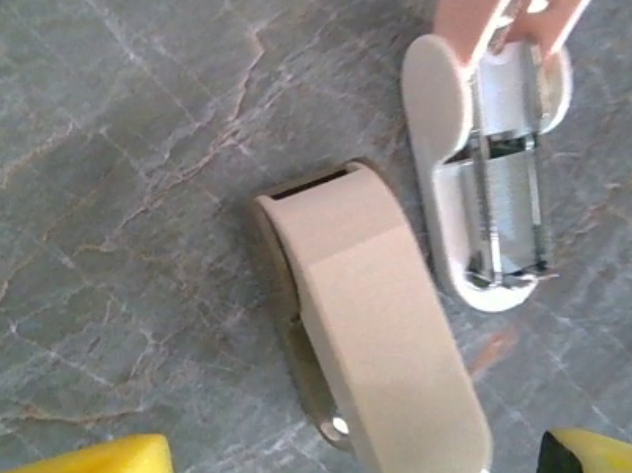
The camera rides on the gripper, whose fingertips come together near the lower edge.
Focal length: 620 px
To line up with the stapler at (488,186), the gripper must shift right.
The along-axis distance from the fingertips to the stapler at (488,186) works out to 5.7 centimeters.
